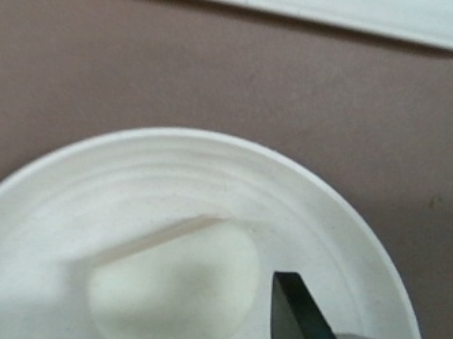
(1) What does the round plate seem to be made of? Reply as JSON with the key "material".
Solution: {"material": "ceramic or hard plastic"}
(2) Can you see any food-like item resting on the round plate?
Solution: Yes, there is one.
(3) How far to the left or right of where the gripper is pointing is the plate at <10, 249>?
Solution: left by 4.3 cm
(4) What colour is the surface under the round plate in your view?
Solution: Greyish brown
(5) Tool frame: the plate at <10, 249>'s up/down offset from the tool axis?
Solution: up by 0.2 cm
(6) Quick one: is the pale bun at <172, 297> leftward of the tool tip?
Solution: no
